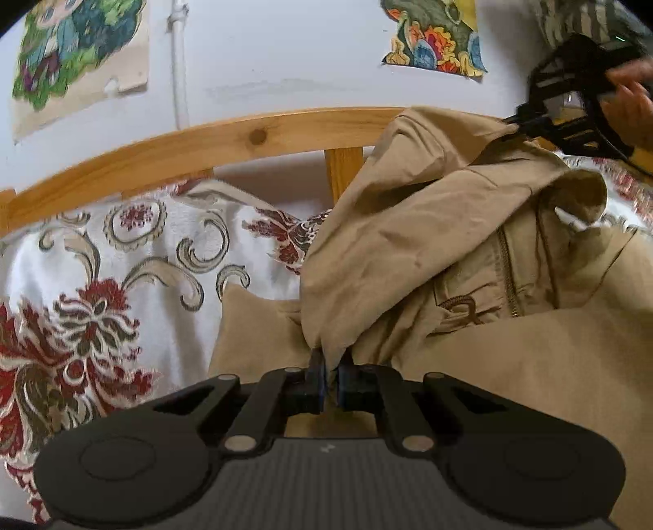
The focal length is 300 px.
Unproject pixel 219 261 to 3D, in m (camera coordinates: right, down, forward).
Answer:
(-0.097, -0.016, 0.255)

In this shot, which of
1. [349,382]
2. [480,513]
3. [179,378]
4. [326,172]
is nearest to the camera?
[480,513]

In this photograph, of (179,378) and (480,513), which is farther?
(179,378)

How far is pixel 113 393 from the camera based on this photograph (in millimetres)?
135

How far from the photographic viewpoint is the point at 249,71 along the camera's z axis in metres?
0.336

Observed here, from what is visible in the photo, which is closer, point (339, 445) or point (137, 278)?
point (339, 445)

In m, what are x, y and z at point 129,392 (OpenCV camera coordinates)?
(-0.120, 0.068, 0.142)

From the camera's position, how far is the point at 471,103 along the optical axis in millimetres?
445

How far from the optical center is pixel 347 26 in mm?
343

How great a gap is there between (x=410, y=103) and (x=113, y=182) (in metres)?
0.450

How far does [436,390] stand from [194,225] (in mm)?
258

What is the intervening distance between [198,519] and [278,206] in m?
0.372

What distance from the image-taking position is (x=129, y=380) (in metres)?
0.147

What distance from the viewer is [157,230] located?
0.236m

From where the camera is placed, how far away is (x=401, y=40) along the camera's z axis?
1.216 ft

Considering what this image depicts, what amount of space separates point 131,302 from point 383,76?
458 mm

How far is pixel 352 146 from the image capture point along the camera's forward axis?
0.355 meters

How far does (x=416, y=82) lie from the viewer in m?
0.406

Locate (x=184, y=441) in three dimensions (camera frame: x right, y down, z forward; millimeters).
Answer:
(-32, 36, 54)

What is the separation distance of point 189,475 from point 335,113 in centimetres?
38.2

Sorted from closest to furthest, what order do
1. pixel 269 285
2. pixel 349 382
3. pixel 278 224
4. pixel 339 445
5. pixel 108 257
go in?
pixel 339 445
pixel 349 382
pixel 108 257
pixel 269 285
pixel 278 224

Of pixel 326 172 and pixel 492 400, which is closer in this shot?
pixel 492 400

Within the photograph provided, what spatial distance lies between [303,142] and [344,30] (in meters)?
0.226
